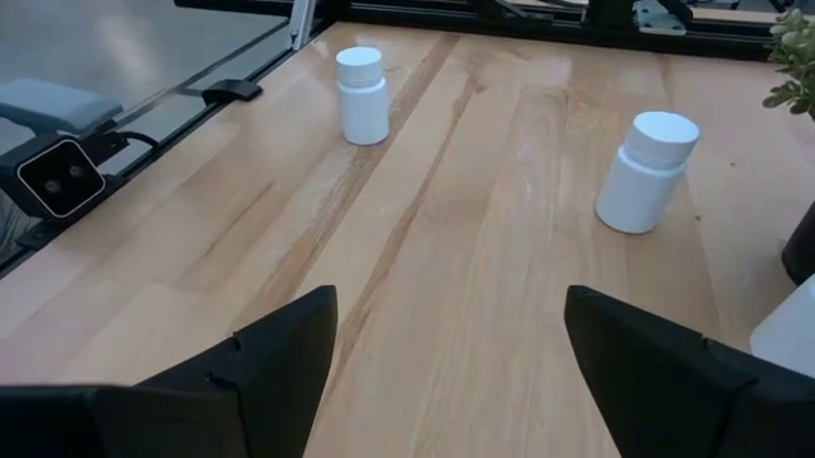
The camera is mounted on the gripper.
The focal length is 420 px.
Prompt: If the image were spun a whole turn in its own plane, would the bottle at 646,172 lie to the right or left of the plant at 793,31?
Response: left

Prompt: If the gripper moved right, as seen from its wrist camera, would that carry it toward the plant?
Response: yes

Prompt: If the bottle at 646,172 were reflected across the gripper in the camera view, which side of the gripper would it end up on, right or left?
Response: left

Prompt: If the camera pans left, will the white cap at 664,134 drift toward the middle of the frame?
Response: no

